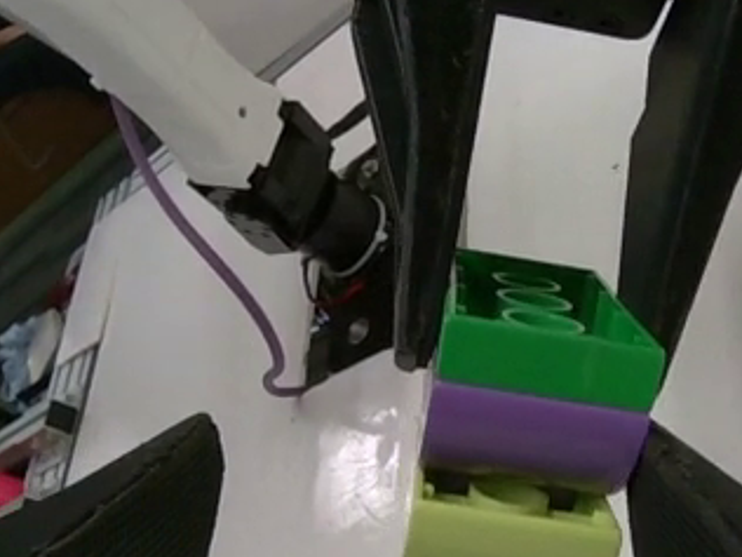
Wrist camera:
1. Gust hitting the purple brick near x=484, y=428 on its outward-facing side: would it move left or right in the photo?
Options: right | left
left
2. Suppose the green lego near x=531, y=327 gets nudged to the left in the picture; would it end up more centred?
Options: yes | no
yes
